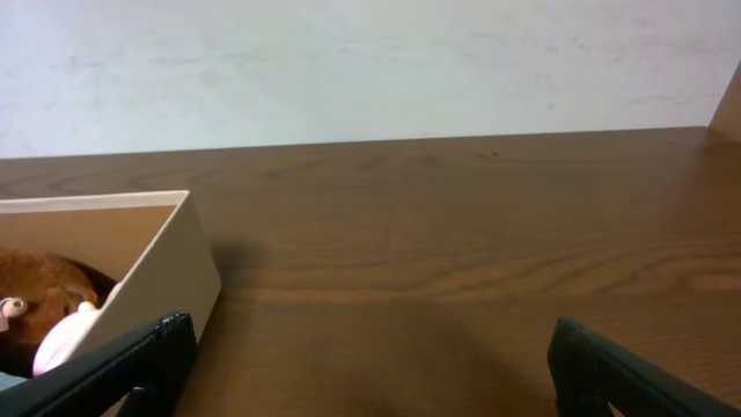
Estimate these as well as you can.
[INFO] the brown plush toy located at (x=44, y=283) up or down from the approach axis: down
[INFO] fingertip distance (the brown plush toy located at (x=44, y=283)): 11.1 inches
